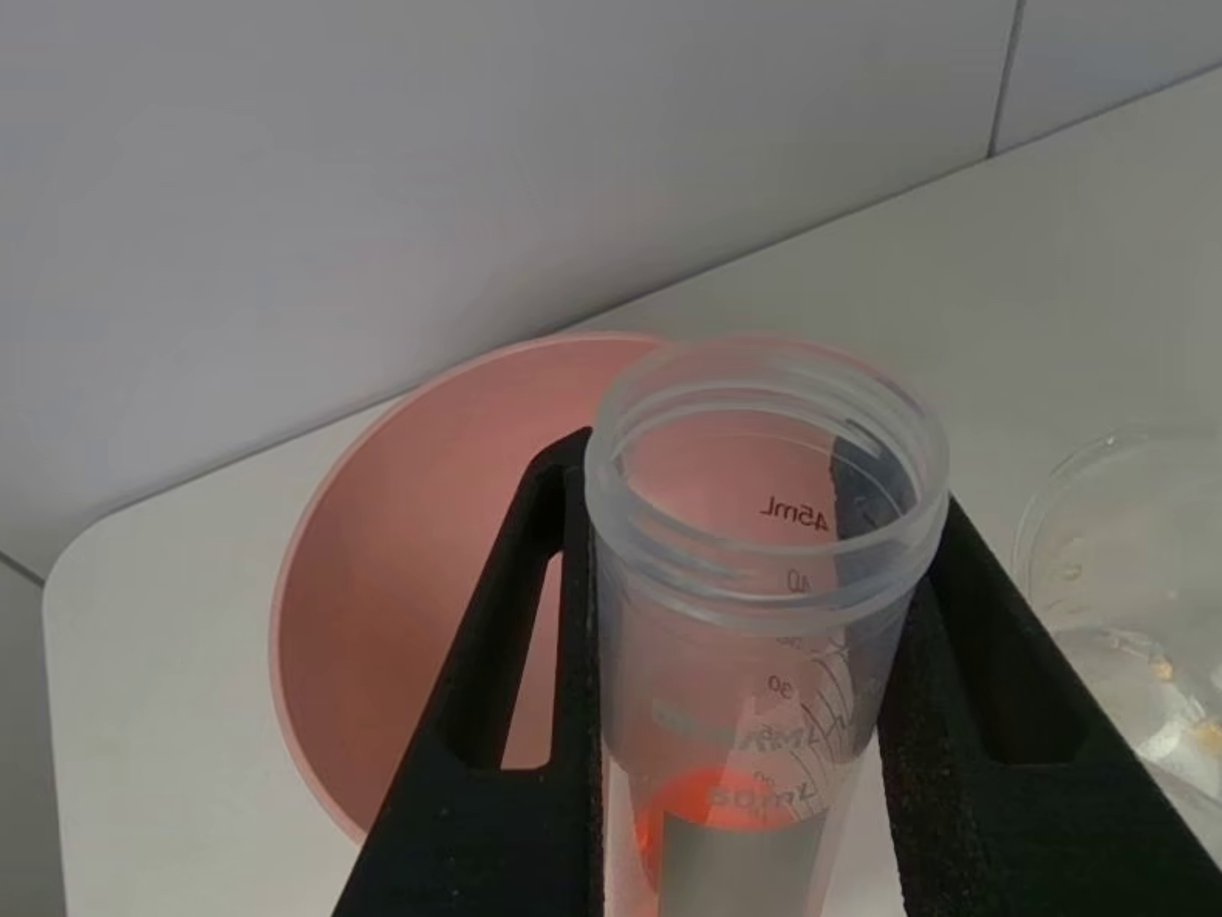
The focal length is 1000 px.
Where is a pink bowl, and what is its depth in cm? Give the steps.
Location: (395, 534)
Edges: (289, 748), (532, 342)
Size in pixels = √((532 − 289)² + (748 − 342)²) = 473 px
Real size ≈ 12.5 cm
Depth = focal length × real size ÷ size in pixels = 1000 × 12.5 ÷ 473 = 26.4 cm
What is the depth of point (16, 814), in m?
0.51
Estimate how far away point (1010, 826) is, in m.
0.07
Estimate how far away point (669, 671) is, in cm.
9.8
